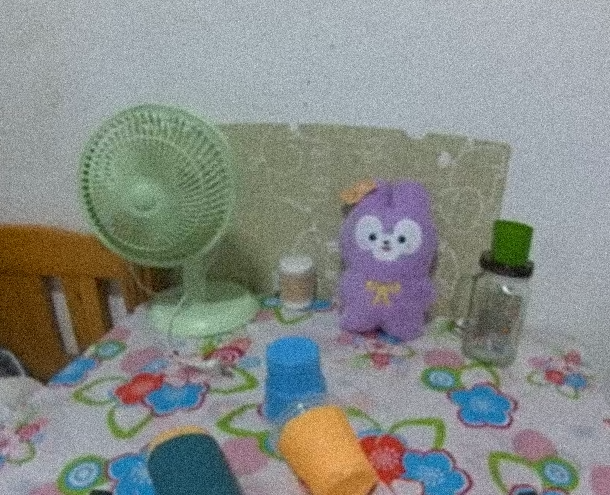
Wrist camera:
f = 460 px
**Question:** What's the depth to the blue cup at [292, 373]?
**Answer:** 42.3 centimetres.

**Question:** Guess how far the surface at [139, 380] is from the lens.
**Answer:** 52.8 centimetres.

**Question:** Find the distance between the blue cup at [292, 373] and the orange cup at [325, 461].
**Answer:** 10.6 centimetres.

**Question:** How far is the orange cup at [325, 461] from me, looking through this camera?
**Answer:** 33.3 centimetres.

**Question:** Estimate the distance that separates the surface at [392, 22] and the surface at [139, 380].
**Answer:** 60.3 centimetres.

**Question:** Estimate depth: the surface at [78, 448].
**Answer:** 40.3 centimetres.

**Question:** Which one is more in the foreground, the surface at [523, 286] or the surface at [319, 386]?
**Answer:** The surface at [319, 386].

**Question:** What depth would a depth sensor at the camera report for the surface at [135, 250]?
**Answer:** 59.0 centimetres.

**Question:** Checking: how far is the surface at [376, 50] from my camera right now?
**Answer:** 63.6 centimetres.

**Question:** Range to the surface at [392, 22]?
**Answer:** 61.8 centimetres.

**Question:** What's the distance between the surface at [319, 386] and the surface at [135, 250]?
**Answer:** 31.4 centimetres.

